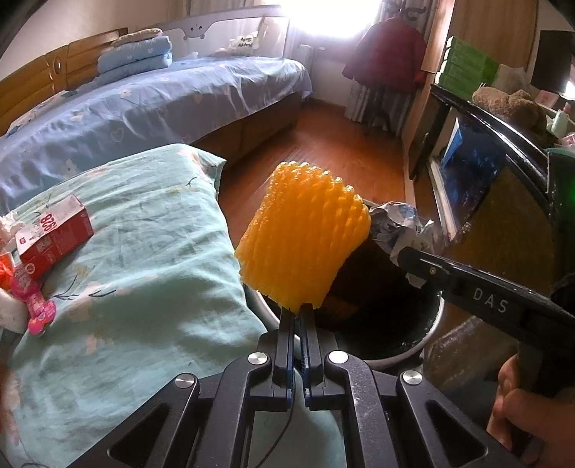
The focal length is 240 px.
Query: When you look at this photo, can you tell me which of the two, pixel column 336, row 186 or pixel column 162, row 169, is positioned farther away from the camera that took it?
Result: That would be pixel column 162, row 169.
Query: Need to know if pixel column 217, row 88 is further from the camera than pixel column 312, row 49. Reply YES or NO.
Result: NO
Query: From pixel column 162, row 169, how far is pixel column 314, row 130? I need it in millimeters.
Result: roughly 1492 millimetres
